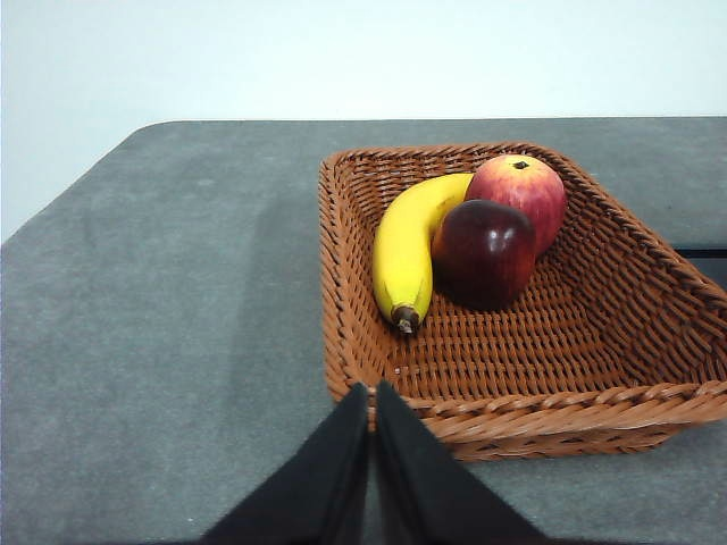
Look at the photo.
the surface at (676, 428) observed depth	0.227 meters
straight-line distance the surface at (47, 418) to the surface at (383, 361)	0.174 meters
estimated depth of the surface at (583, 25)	0.662 meters
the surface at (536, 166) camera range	0.352 meters
